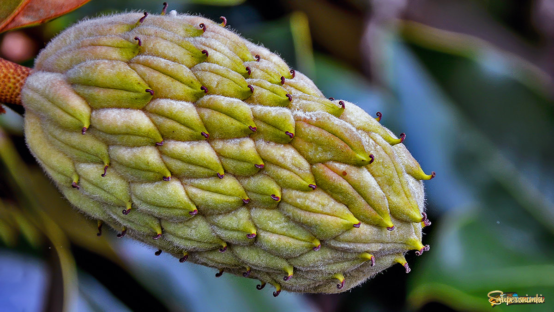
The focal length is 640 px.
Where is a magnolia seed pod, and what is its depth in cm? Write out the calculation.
Pixel: (219, 154)
Opposite edges: (27, 71), (425, 247)
Span in the image = sqrt((425 - 27)**2 + (247 - 71)**2) = 435 px
True span ~ 8.7 cm
Distance from the camera = focal length * true span / span in the image = 640 * 8.7 / 435 = 12.8 cm
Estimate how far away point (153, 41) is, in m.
0.130
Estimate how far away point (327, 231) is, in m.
0.125
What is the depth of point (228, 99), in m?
0.126
